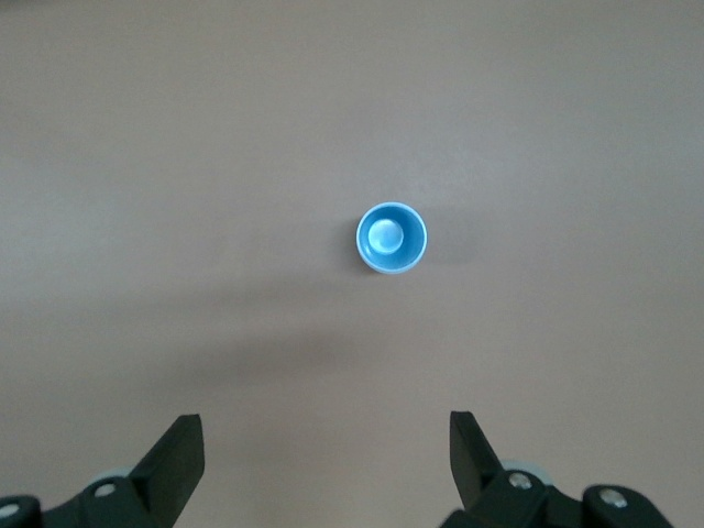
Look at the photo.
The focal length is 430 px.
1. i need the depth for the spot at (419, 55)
about 560 mm
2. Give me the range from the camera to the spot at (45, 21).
about 567 mm
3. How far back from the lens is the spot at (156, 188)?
about 583 mm
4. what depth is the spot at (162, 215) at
about 586 mm
